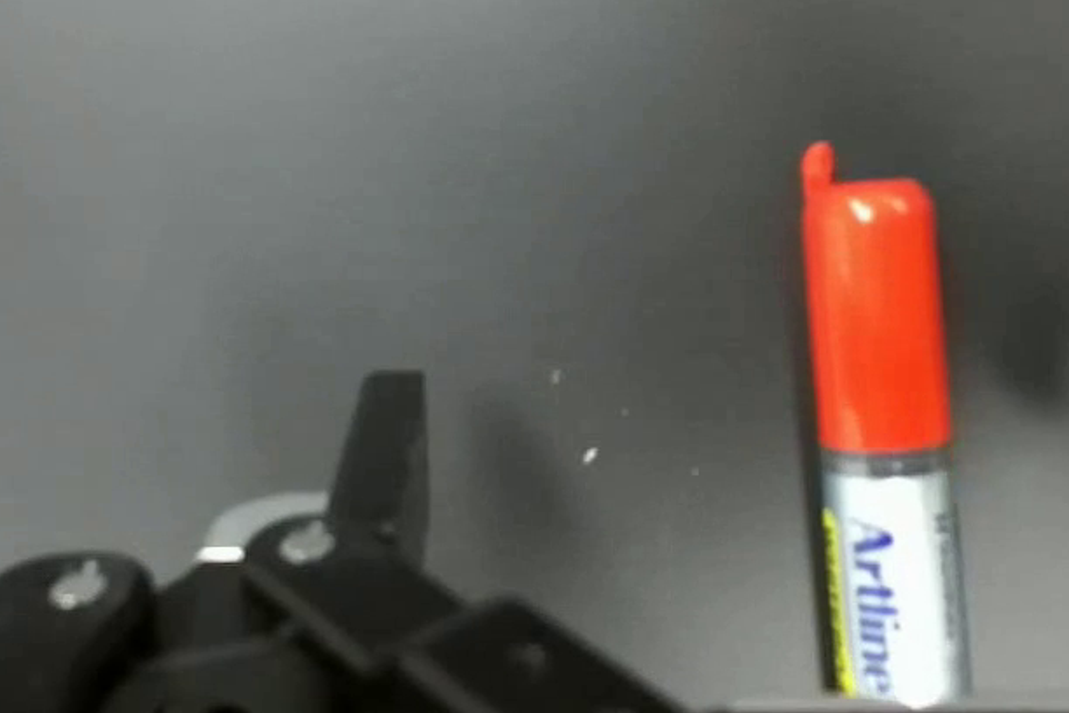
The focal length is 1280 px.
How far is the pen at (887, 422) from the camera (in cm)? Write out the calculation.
Real span ≈ 1.8 cm
Opposite edges: (819, 427), (949, 418)
Span in the image = √((949 - 819)² + (427 - 418)²) = 130 px
Depth = focal length · real span / span in the image = 1280 · 1.8 / 130 = 17.7 cm
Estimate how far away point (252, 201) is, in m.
0.20
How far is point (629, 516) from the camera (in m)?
0.20
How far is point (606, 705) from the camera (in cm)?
8.7
